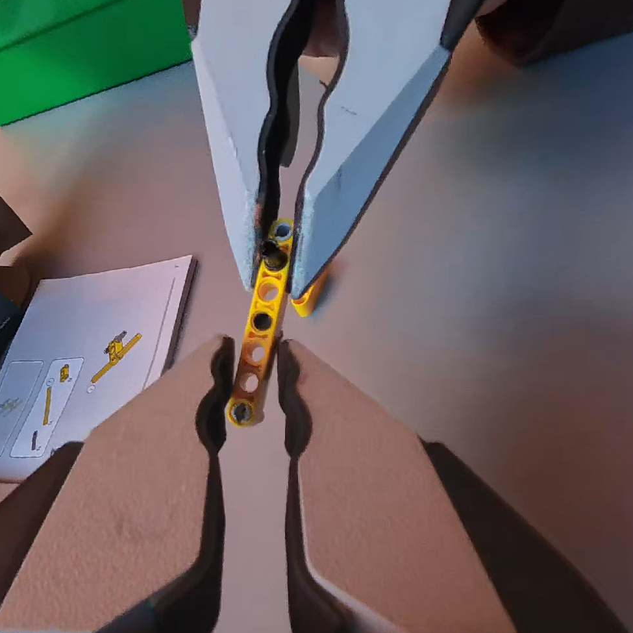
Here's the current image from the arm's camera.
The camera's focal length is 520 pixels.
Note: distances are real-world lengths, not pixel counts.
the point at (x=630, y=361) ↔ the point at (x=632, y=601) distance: 7.3cm.
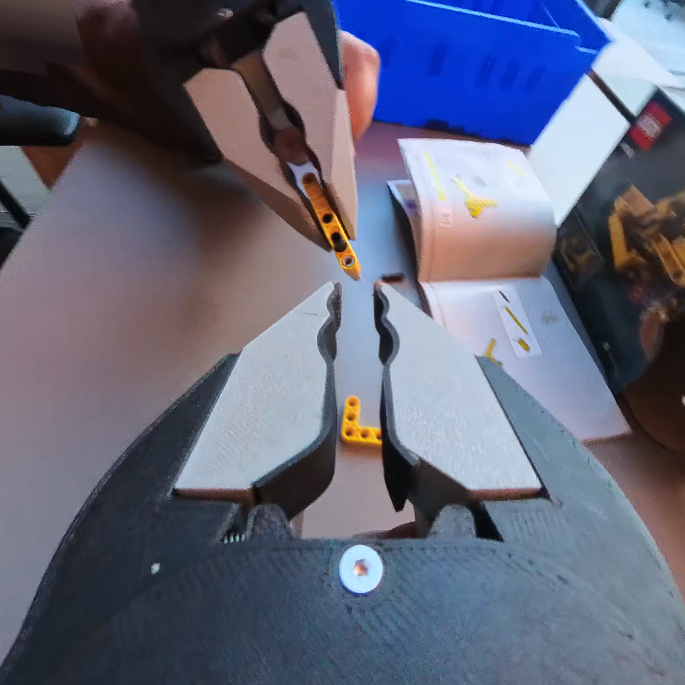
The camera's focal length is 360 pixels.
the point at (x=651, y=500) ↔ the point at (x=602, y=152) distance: 37.4cm.
